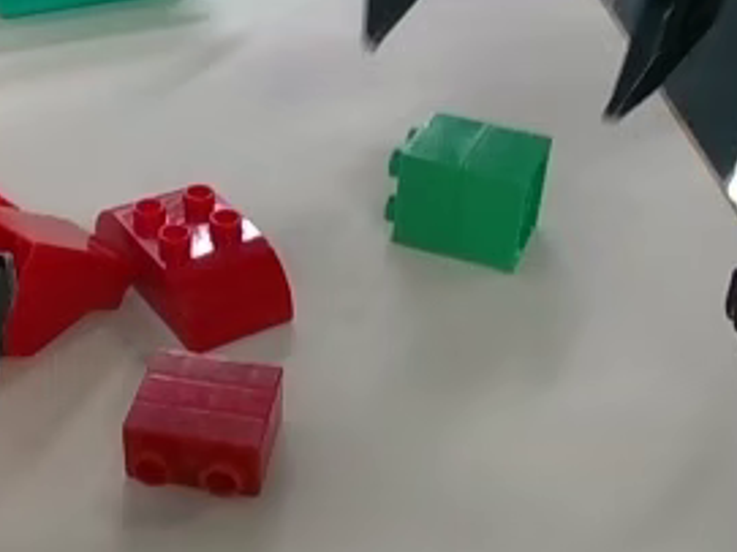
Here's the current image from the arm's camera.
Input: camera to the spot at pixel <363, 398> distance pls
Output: 28 cm.
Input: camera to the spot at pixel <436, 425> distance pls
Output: 27 cm.
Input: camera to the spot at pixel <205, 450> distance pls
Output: 23 cm.
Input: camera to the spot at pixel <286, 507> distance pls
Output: 24 cm.
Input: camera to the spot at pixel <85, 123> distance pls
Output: 40 cm.
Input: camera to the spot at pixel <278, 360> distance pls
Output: 29 cm.
